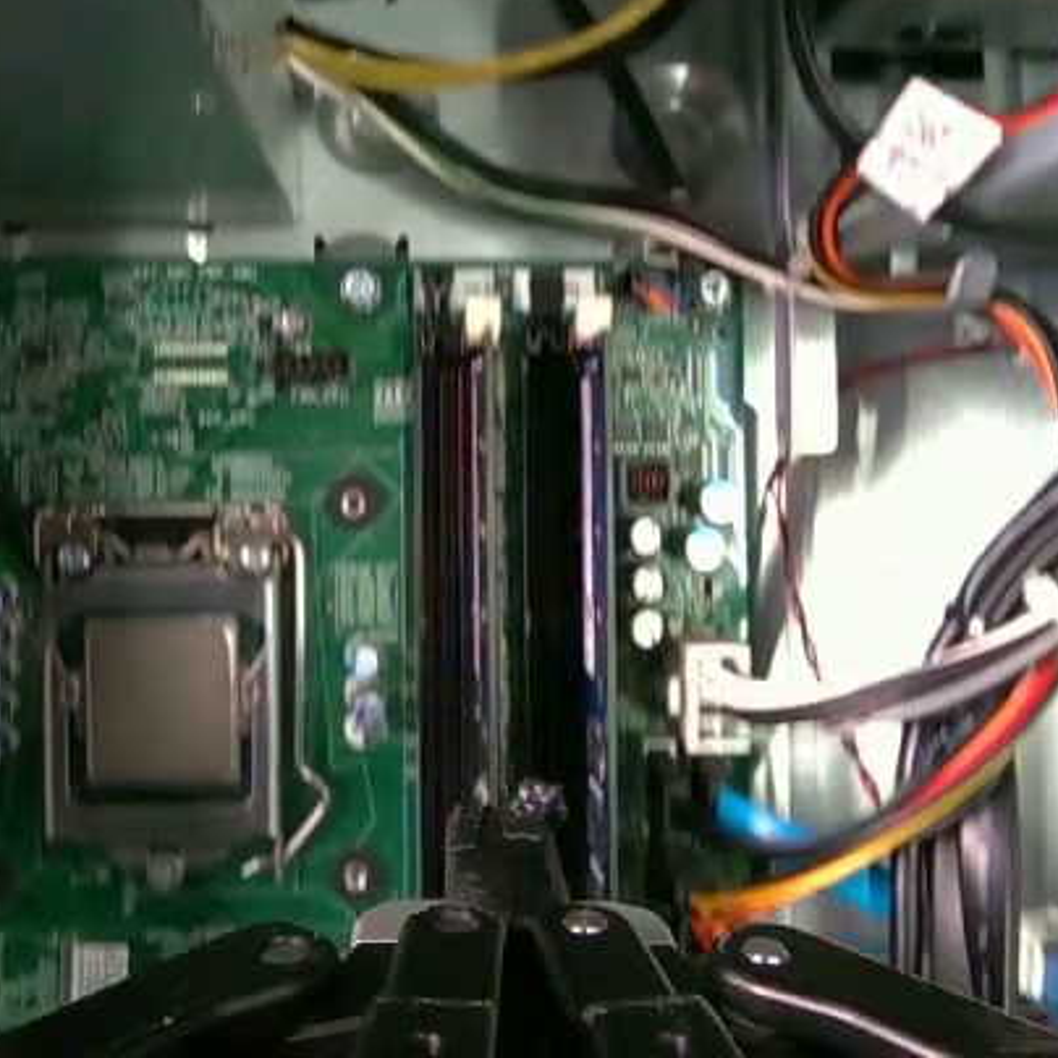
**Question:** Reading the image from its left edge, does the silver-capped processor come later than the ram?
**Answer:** no

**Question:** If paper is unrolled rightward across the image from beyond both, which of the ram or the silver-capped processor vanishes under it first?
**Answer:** the silver-capped processor

